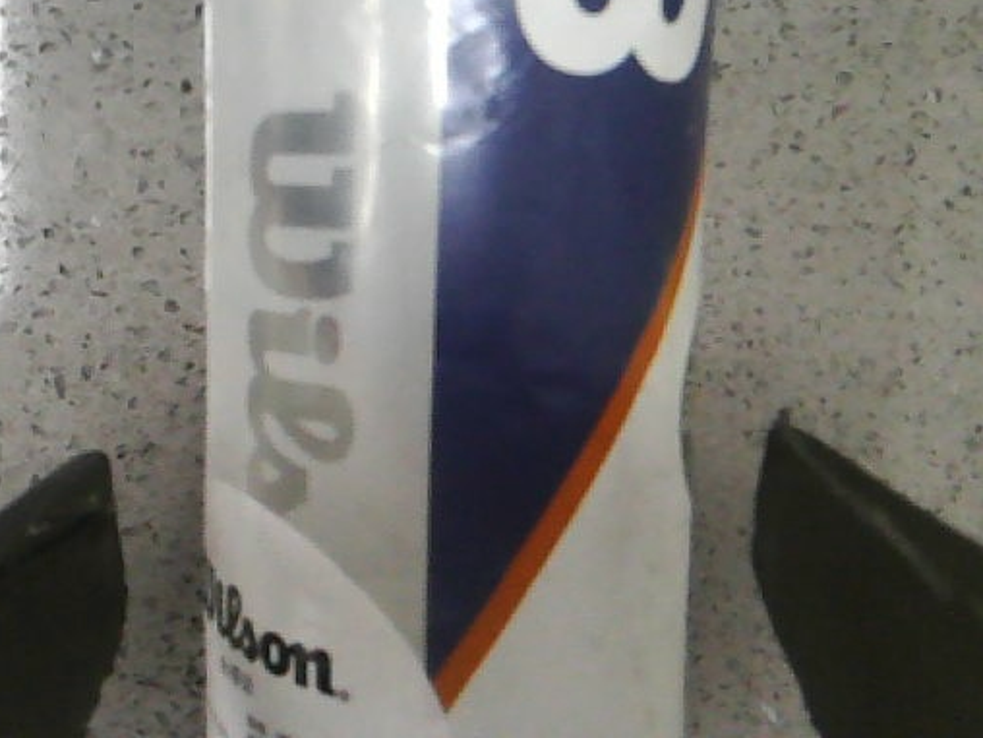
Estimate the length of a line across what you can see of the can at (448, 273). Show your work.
Physical size ≈ 6.1 cm
Endpoints: (206, 273), (695, 273)
Size in pixels = 695 - 206 = 489 px
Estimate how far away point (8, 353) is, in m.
0.164
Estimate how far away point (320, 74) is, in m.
0.105
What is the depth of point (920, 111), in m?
0.207
